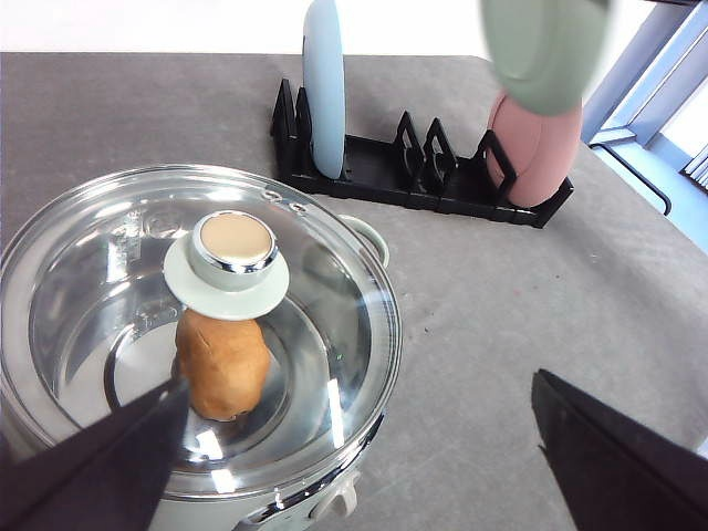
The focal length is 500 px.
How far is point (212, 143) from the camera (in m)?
0.638
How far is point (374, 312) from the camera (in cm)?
37.1
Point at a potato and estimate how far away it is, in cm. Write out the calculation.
Position in the image: (225, 356)
Edge pixels: (179, 360), (265, 375)
Span in the image = sqrt((265 - 179)^2 + (375 - 360)^2) = 87 px
Actual span: about 6.1 cm
Depth = focal length * actual span / span in the image = 500 * 6.1 / 87 = 35.1 cm
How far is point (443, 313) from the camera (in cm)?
57.7
